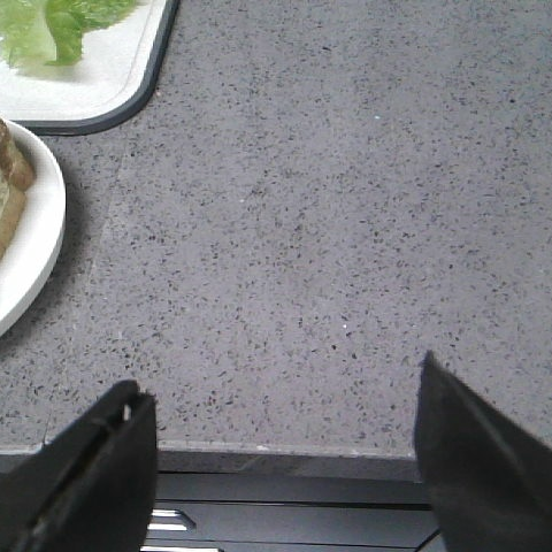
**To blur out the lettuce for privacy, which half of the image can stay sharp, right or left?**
right

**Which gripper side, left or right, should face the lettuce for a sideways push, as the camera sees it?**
left

